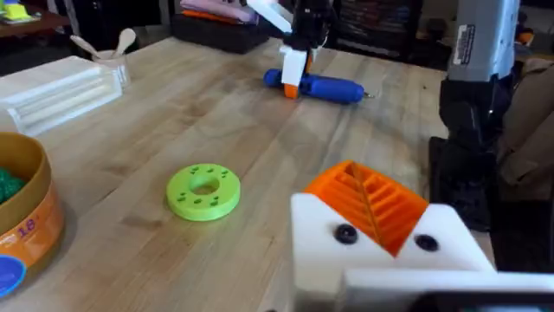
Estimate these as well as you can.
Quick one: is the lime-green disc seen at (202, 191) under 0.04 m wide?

No.

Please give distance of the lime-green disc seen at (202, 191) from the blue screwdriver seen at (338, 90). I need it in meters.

Close to 0.366 m.

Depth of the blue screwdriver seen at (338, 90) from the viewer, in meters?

About 0.634 m from the camera.

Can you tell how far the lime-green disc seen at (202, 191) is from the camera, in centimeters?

Around 40.1 cm.

